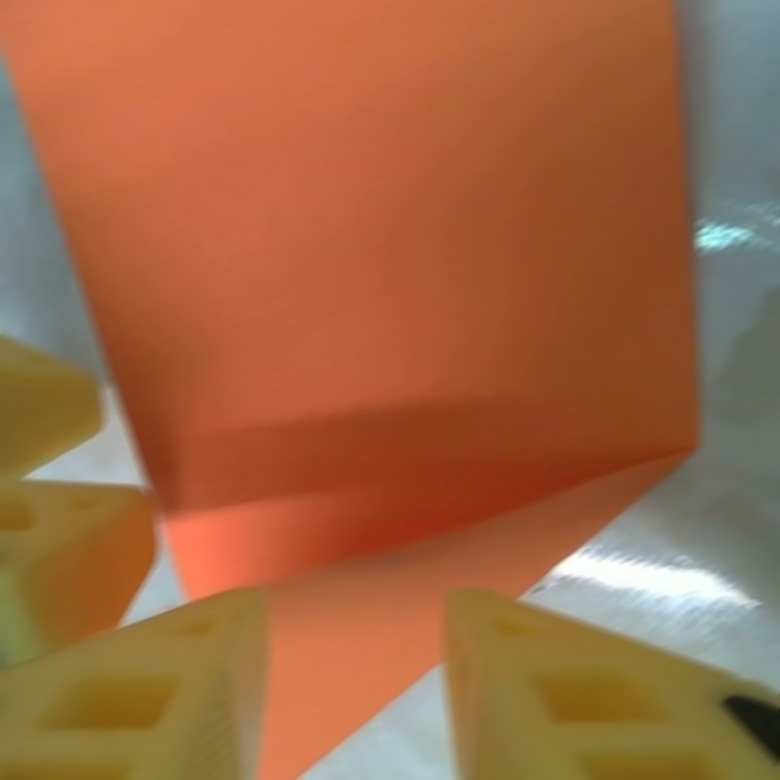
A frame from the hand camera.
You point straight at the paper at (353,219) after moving 0.0 inches to the left and 1.6 inches up.
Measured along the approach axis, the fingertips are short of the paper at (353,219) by 1.8 inches.
